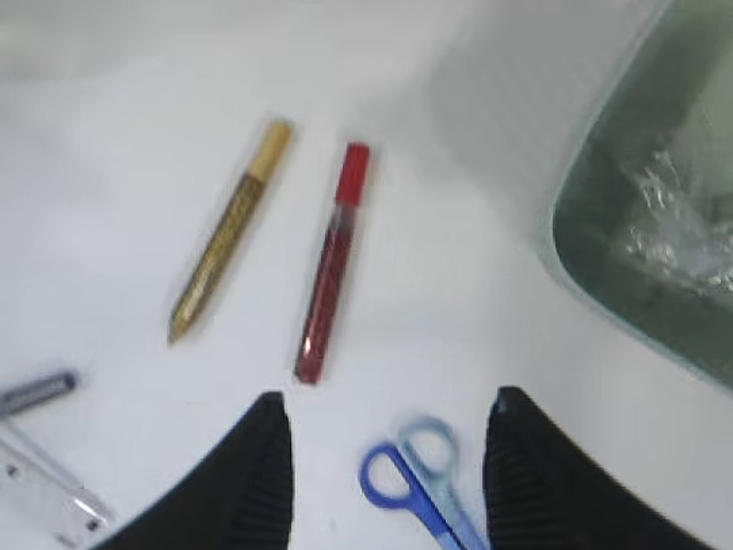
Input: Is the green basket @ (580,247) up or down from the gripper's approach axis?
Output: down
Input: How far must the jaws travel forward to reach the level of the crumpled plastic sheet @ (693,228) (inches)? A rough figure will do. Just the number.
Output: 7
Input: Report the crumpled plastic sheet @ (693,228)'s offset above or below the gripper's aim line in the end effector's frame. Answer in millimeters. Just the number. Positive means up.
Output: -35
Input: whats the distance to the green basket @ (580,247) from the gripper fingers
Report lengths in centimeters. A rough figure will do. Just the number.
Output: 24
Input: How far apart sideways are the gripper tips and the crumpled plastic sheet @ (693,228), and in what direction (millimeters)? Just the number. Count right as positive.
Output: 143
